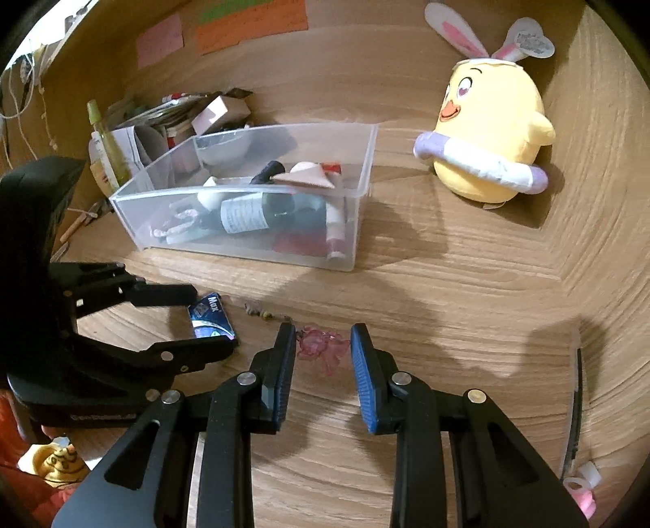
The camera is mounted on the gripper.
- Which is nearest the camera out of the yellow chick plush at pixel (492, 134) and the surface at (122, 183)?
- The yellow chick plush at pixel (492, 134).
- Which is nearest the camera out of the table at pixel (467, 284) and the surface at (224, 247)?
- The table at pixel (467, 284).
- Which is nearest the camera out of the surface at (313, 95) and the surface at (390, 445)?
- The surface at (390, 445).
- What's the z-distance of the surface at (361, 122) from the camera (centimetres)? A rough figure will do.
- 34 cm.
- Depth to the surface at (310, 104), please. Answer in centimetres. A rough figure will do.
- 34 cm.
- What distance separates the table at pixel (467, 284) from the surface at (202, 126) (centimetres)? A rough figure will do.
- 41 cm.
- How far is it from the surface at (313, 95) over to the yellow chick plush at pixel (492, 134) (centimetres)? A rough figure will do.
- 27 cm.
